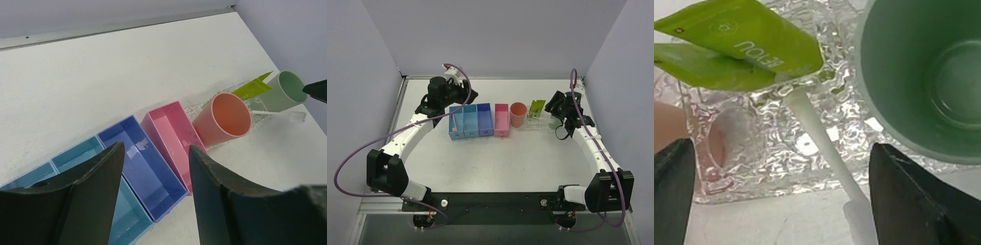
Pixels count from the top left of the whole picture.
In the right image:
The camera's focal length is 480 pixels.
Relative to the camera, is point (736, 149) nearer than point (959, 12)? (Y/N)

N

camera to point (925, 44) longer than camera to point (798, 225)? (Y/N)

N

The green cup near (971, 54) — depth?

approximately 301 mm

How much extra distance from the camera does the white toothbrush near (824, 144) have compared with point (689, 47)?

approximately 106 mm

